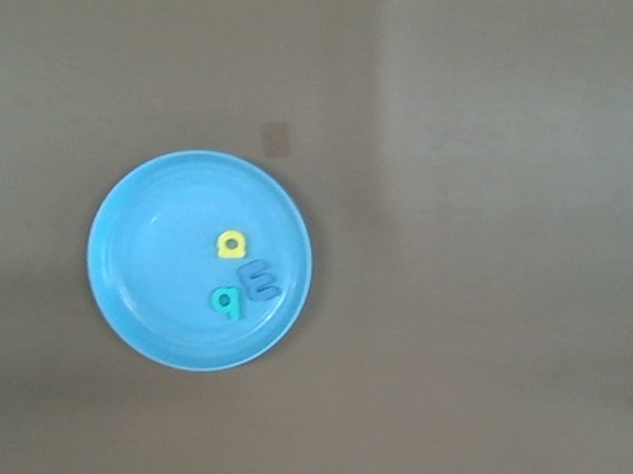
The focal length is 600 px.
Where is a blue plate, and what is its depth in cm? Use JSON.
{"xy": [198, 257], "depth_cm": 55.3}
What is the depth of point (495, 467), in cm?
62.1
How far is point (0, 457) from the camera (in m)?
0.585
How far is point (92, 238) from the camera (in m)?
0.525
